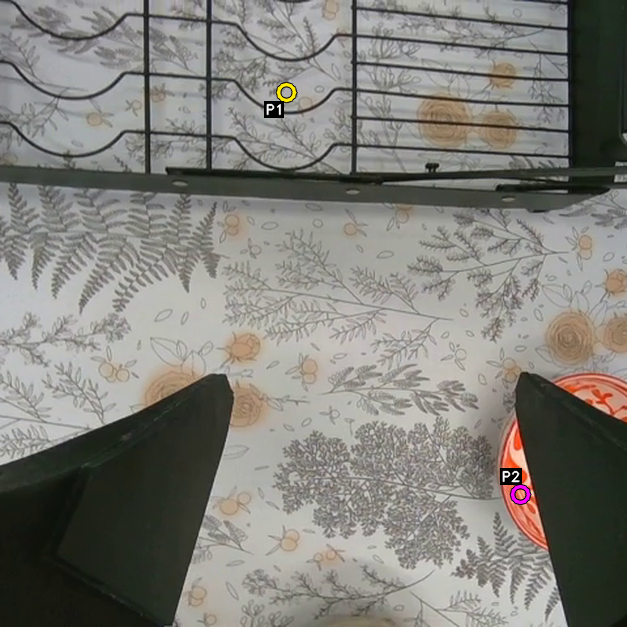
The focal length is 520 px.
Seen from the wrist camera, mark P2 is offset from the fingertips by 9.8 cm to the right.
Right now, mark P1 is 26.6 cm from the gripper tips.
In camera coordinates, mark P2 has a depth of 34.3 cm.
